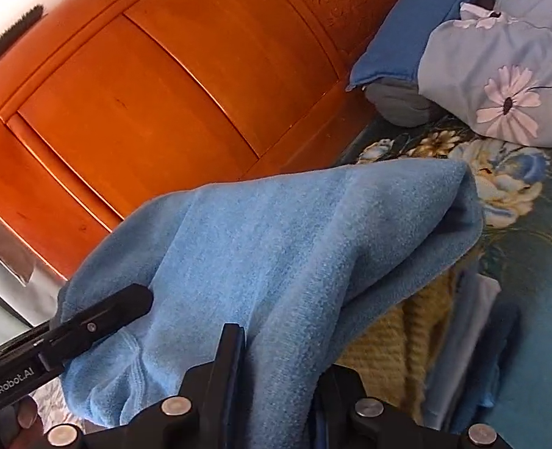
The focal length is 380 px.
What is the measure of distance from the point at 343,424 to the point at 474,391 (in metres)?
0.258

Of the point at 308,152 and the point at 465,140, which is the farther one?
the point at 308,152

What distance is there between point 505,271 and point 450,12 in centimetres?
54.7

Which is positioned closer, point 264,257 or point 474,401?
point 264,257

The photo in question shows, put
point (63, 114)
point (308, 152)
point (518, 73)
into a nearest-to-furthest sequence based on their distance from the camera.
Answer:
point (518, 73)
point (63, 114)
point (308, 152)

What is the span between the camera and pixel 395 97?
68.0cm

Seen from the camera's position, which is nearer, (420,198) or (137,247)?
(420,198)

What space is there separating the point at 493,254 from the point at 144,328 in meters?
0.418

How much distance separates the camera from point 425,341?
187 millimetres

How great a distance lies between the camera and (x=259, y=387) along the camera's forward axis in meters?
0.092

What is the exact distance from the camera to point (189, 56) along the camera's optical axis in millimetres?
617

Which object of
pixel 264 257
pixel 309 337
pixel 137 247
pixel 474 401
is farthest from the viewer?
pixel 474 401

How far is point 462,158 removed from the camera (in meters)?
0.563

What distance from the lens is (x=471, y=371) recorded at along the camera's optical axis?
0.270 m

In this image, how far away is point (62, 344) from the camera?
157mm

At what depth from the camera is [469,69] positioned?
0.532 meters

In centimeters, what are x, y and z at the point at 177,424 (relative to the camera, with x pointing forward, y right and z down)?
(7.1, -2.1, 4.3)

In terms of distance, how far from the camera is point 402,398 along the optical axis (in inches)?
6.94

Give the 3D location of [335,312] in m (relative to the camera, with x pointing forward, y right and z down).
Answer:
(0.103, 0.017, 0.025)

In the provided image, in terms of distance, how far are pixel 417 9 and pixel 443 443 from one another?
82.7 cm

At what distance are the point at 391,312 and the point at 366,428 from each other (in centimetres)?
12.9

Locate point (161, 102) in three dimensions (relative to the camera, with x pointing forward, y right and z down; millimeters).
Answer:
(610, -197, -214)

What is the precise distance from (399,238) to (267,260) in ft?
0.175
